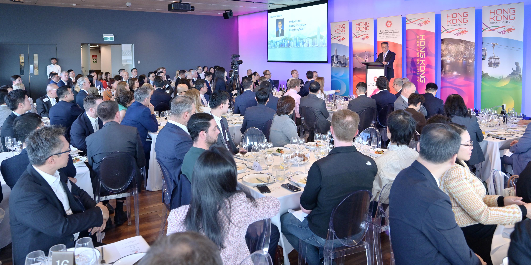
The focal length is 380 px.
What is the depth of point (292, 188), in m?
3.244
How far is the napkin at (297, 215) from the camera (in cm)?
300.6
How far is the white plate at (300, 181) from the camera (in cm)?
341.4
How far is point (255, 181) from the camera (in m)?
3.430
